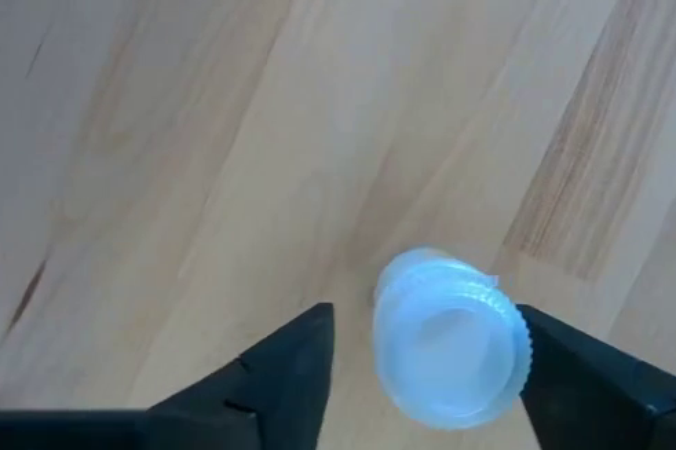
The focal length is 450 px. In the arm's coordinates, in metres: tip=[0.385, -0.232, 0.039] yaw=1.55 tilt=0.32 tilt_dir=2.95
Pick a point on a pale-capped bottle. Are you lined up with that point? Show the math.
Pale-capped bottle: pixel (449, 337)
Where the gripper would land: (422, 329)
Error right in the picture ≈ 0.004 m
Error up in the picture ≈ 0.002 m
Picture right, in the arm's axes = (cos(yaw), sin(yaw)) = (cos(1.55), sin(1.55)) = (0.021, 1.000)
Picture up, in the arm's axes = (-sin(yaw), cos(yaw)) = (-1.000, 0.021)
Move = error right × picture right + error up × picture up = 0.004 × (0.021, 1.000) + 0.002 × (-1.000, 0.021) = (-0.002, 0.004) m
Goal = tip + move = (0.385, -0.232) + (-0.002, 0.004) = (0.383, -0.228) m
Length of the move = √((-0.002)² + 0.004²) = 0.004 m
Lined up (within 0.02 m)? 0.004 < 0.02, so yes
